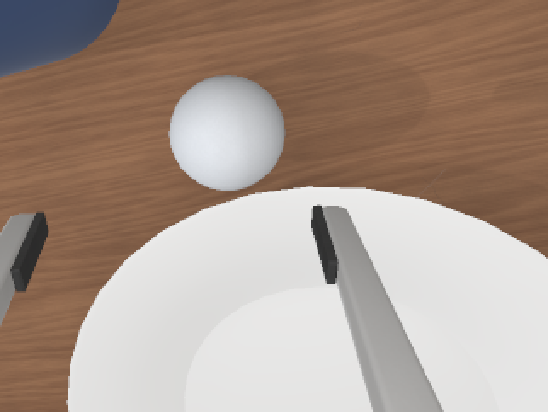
Operator: From this vantage point, how far off is the ball at column 227, row 133?
A) 280 mm
B) 170 mm
Robot: B
Operator: Could you check if the surface at column 273, row 368 is closer to the camera than 120 mm?
A) Yes
B) No
Robot: B
Operator: Q: distance between the ball at column 227, row 133 and the surface at column 506, row 68?
A) 185 mm
B) 556 mm
C) 321 mm
D) 107 mm
Robot: D
